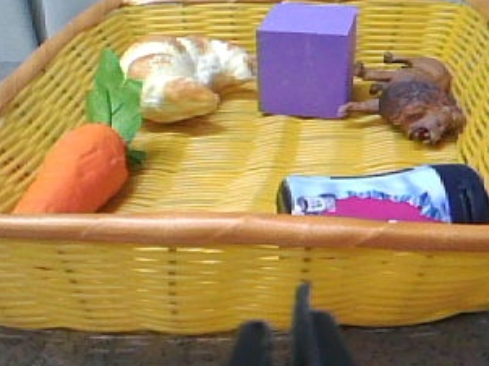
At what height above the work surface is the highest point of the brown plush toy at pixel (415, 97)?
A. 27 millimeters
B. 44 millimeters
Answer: B. 44 millimeters
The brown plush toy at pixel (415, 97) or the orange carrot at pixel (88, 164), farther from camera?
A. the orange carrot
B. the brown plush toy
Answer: B. the brown plush toy
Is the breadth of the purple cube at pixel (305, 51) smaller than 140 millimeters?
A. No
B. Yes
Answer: B. Yes
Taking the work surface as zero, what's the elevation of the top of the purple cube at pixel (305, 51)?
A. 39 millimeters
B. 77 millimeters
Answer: B. 77 millimeters
